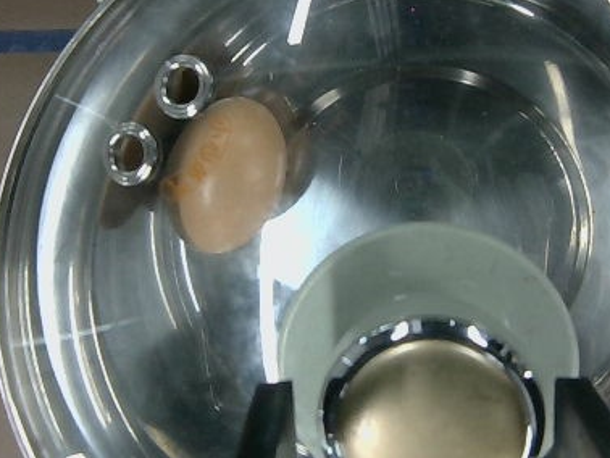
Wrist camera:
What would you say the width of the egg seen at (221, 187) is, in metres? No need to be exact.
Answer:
0.04 metres
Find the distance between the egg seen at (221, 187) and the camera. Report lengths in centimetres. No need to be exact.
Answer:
26 centimetres
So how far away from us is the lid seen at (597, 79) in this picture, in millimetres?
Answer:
256 millimetres
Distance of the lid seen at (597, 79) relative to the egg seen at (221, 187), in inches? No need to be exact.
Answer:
5 inches
